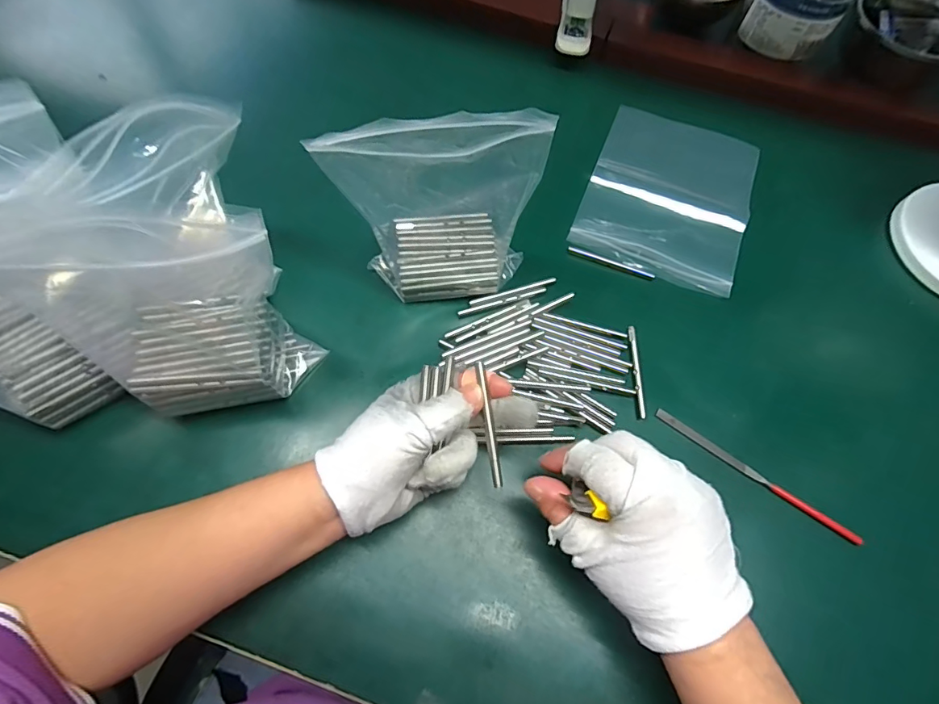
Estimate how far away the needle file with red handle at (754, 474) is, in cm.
34.8
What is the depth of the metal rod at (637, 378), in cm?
37.5
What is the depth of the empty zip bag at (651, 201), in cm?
44.9
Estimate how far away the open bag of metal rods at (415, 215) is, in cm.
33.7
